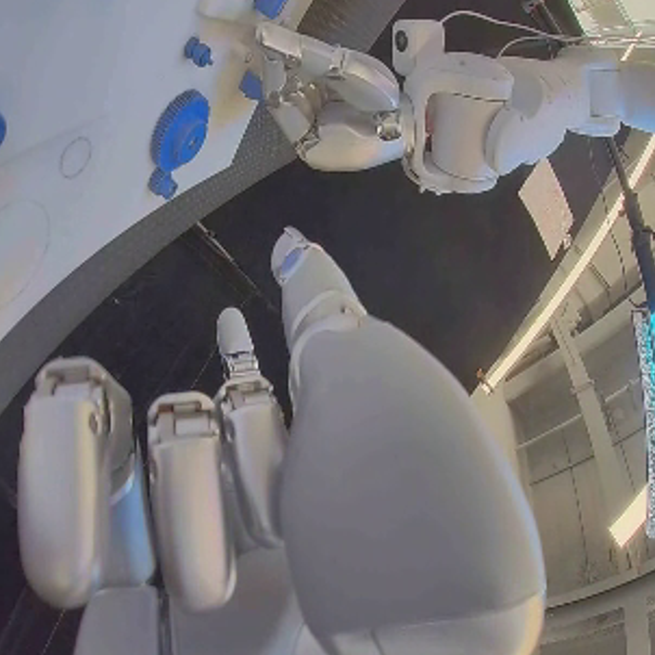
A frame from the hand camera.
How far into the scene is the spot at <124, 142>, counting from the camera (cm)? Leave out the unit.
16.4
Tell me the distance between the camera and the spot at <263, 217>. Answer in cm. Leave out the unit.
97.2
Ranking the spot at <384, 178> and the spot at <148, 250> by distance from the camera, which comes out farther?
spot at <384, 178>
In this image, is the spot at <430, 259> over 45 cm away from the camera? Yes or no?
yes
Judging by depth only, is the spot at <519, 395> nearer to the viewer than the spot at <497, 293>? Yes or no?
no
how far between the spot at <124, 142> and the spot at <430, 259>
Answer in cm. Leave out the unit.
101.7
